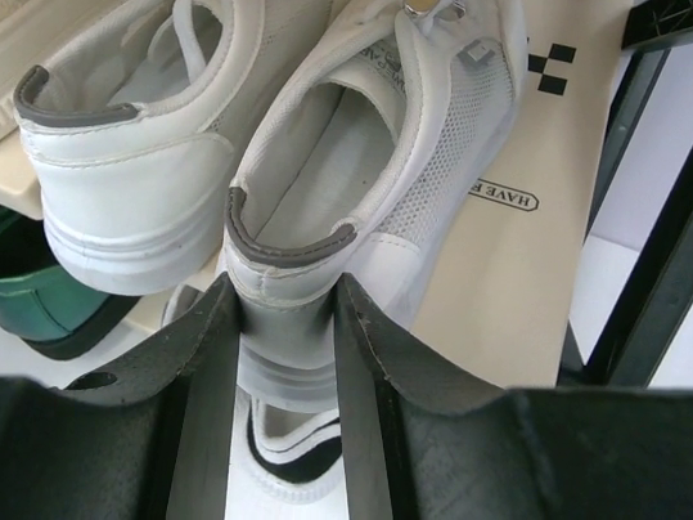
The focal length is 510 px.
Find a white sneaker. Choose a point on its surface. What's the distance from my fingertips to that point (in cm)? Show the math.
Where the fingertips would meet: at (288, 283), depth ~ 14.9 cm
White sneaker: at (365, 158), depth ~ 18.1 cm
Ahead = object depth - fingertip depth = 18.1 - 14.9 = 3.2 cm
Right of the fingertips ~ 2.7 cm
Down from the fingertips ~ -4.0 cm
Distance = sqrt(ahead**2 + right**2 + down**2) = sqrt(3.2**2 + 2.7**2 + (-4.0)**2) = 5.8 cm
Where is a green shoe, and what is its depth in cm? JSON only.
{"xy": [62, 317], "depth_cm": 35.9}
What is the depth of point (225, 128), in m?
0.173
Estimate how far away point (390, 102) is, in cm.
16.6
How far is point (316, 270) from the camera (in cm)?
12.7
